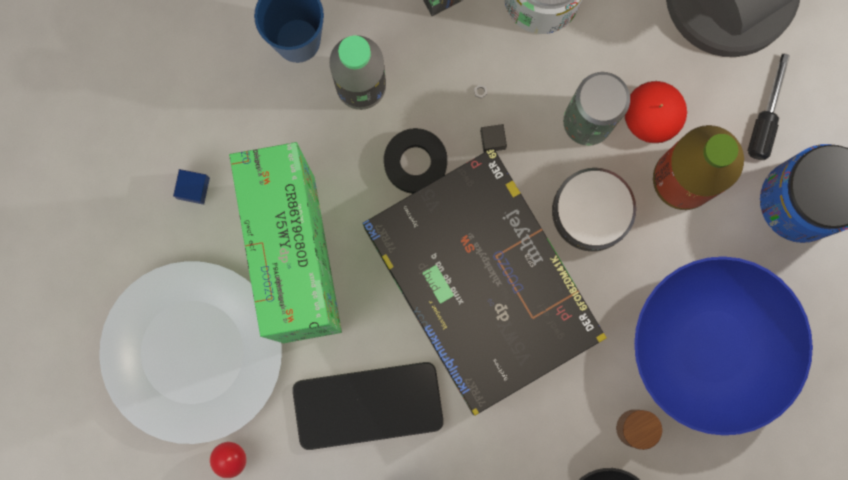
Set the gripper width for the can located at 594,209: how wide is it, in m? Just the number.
0.09

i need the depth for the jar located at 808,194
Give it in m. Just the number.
1.45

